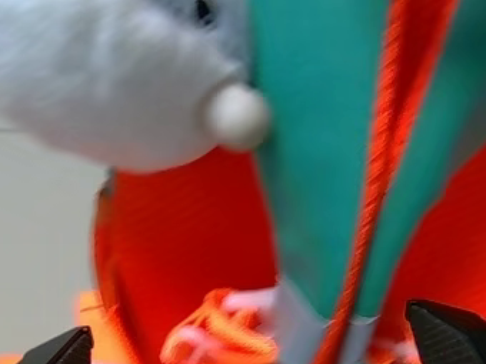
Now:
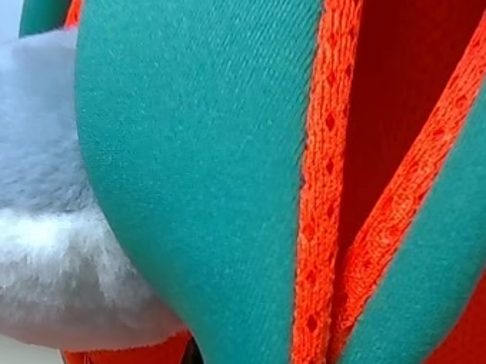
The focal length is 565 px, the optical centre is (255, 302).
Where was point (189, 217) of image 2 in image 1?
moved
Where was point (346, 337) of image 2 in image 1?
moved
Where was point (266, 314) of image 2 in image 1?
moved
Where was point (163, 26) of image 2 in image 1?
out of view
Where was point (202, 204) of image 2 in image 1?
moved
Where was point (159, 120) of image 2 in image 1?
out of view
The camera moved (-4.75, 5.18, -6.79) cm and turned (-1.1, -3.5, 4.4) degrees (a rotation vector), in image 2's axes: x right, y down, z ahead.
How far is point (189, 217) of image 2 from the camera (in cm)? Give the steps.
Same point in image 1: it moved, so can't triangulate
Estimated depth: about 6.9 cm
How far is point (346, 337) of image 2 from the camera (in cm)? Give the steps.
Same point in image 1: it moved, so can't triangulate
Estimated depth: about 7.1 cm
